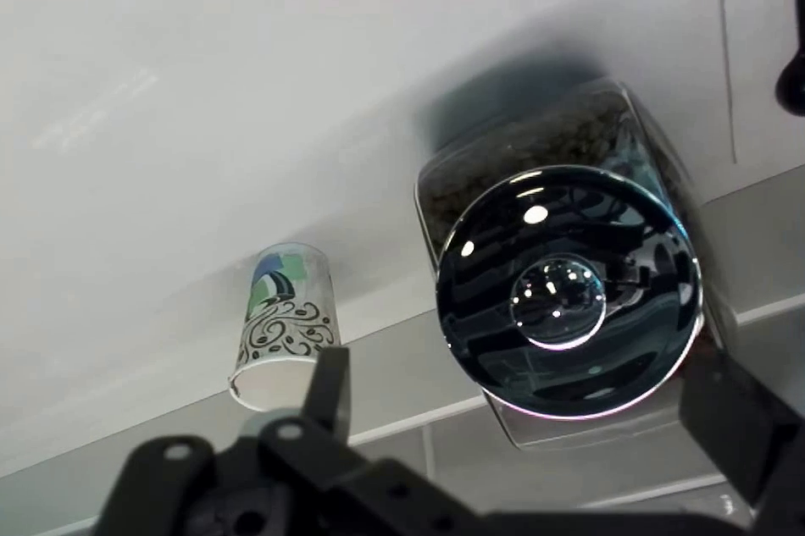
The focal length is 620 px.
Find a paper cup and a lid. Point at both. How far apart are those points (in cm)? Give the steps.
Paper cup: pixel (287, 322), depth ≈ 44.2 cm
Lid: pixel (567, 373), depth ≈ 30.4 cm
Difference in the image plane ≈ 16.3 cm
Depth difference = 44.2 − 30.4 = 13.8 cm
Straight-line distance = √(difference in the image plane² + depth difference²) = √(16.3² + 13.8²) = 21.4 cm
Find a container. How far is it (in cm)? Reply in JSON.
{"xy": [529, 161], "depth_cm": 33.0}
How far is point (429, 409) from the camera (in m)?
0.545
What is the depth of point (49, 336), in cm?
57.6
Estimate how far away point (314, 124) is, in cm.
39.8
